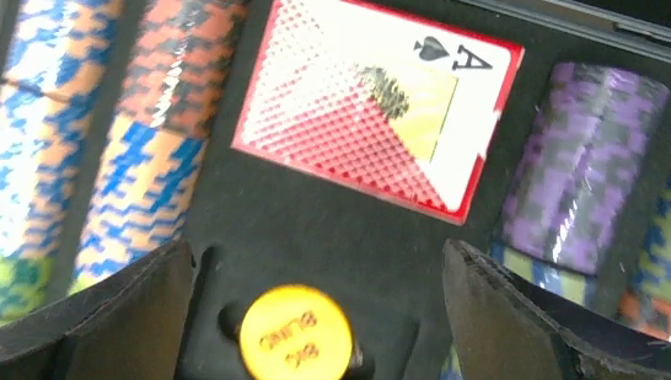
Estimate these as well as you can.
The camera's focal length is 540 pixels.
From this vantage point, how far off is the surface at column 251, row 255? Report lengths in centimeters.

21 cm

How far is the surface at column 282, row 49 located from the surface at column 423, row 73? Report lengths in centimeters.

5 cm

From where this photo was taken, how far away is the surface at column 299, row 44? Report lengths in centimeters.

19 cm

The surface at column 15, row 326 and the surface at column 299, row 44: distance? Report lengths in centimeters.

14 cm

is the surface at column 15, row 326 nearer to camera compared to the surface at column 423, row 73
Answer yes or no.

yes

